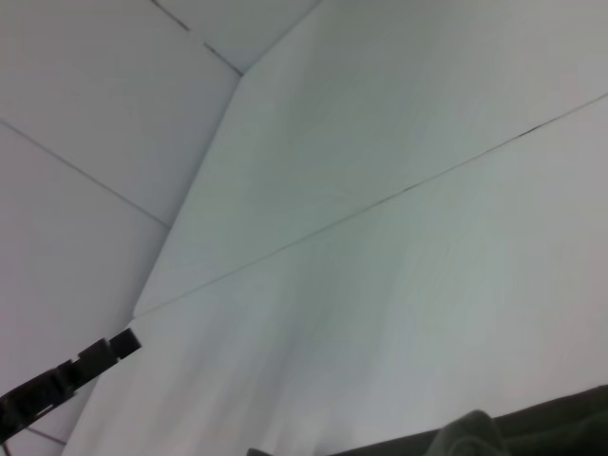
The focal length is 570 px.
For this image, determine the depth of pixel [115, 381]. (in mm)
about 811 mm
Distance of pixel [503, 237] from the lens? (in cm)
about 37.3 cm
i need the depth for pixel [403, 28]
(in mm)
about 688 mm
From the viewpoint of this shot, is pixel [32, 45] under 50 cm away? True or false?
false
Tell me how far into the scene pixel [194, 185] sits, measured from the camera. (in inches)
about 41.7 in
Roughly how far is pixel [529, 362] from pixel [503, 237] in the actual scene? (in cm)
about 9.4 cm
